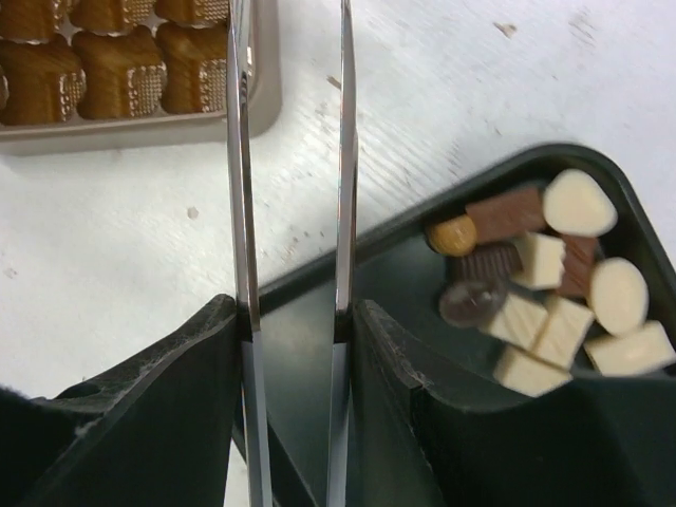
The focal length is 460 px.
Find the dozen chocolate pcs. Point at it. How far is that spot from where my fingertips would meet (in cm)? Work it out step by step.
Where the fingertips would meet: pixel (293, 309), depth ≈ 14.9 cm
Dozen chocolate pcs: pixel (545, 284), depth ≈ 22.9 cm
Ahead = object depth - fingertip depth = 22.9 - 14.9 = 8.0 cm
Right of the fingertips ≈ 12.5 cm
Down from the fingertips ≈ -0.2 cm
Distance = √(ahead² + right² + down²) = √(8.0² + 12.5² + (-0.2)²) = 14.8 cm
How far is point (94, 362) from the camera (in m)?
0.286
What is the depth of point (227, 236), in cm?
26.8
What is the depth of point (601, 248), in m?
0.239
